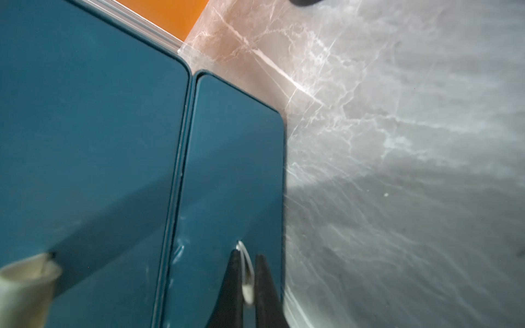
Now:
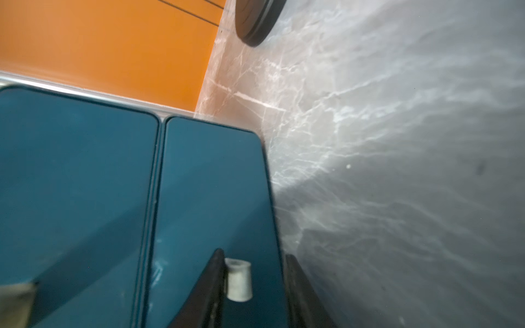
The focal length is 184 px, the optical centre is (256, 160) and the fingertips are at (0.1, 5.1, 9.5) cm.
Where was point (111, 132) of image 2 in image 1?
[135, 76]
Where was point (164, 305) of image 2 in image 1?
[184, 282]
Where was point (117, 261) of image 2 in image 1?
[141, 236]
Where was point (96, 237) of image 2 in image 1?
[119, 208]
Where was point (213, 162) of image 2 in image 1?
[241, 140]
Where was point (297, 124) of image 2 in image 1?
[335, 127]
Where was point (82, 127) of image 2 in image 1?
[98, 59]
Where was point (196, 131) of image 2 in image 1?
[226, 98]
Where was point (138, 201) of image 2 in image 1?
[164, 171]
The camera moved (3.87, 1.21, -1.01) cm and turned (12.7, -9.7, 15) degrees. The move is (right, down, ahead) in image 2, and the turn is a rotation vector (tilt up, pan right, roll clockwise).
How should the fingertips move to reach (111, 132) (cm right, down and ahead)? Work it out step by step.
In image 1: (135, 76)
Lens distortion: small
Without the rotation = (135, 76) rotated by (-12.7, 9.7, -15) degrees = (170, 151)
Shift in x = 170 - 111 = 59 px
Pixels from centre = 170 - 256 = -86 px
Depth = (focal length · move right - pixels from centre · move ahead) / shift = (184 · 3.87 - (-86) · (-1.01)) / 59 = (712.08 - 86.86) / 59 = 625.22 / 59 = 10.6 cm
Right of the camera = (x - centre x) · depth / focal length = (111 - 256) · 10.6 / 184 = -8.4 cm
Down from the camera = (y - centre y) · depth / focal length = (132 - 160) · 10.6 / 184 = -1.6 cm
Offset = (right, down, depth) - fingertips = (-8.4, -1.6, 10.6) - (0.1, 5.1, 9.5) = (-8.5, -6.7, 1.1) cm
Would closing now pinch that exact spot? no
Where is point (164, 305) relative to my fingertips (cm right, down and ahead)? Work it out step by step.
In image 1: (184, 282)
Lens distortion: small
Without the rotation = (184, 282) rotated by (-12.7, 9.7, -15) degrees = (251, 359)
Shift in x = 251 - 164 = 87 px
Pixels from centre = 251 - 256 = -5 px
Depth = (focal length · move right - pixels from centre · move ahead) / shift = (184 · 3.87 - (-5) · (-1.01)) / 87 = (712.08 - 5.05) / 87 = 707.03 / 87 = 8.1 cm
Right of the camera ≈ -4.1 cm
Down from the camera ≈ 6.0 cm
Offset = (right, down, depth) - fingertips = (-4.1, 6.0, 8.1) - (0.1, 5.1, 9.5) = (-4.2, 0.9, -1.4) cm
Would closing now pinch that exact spot? maybe
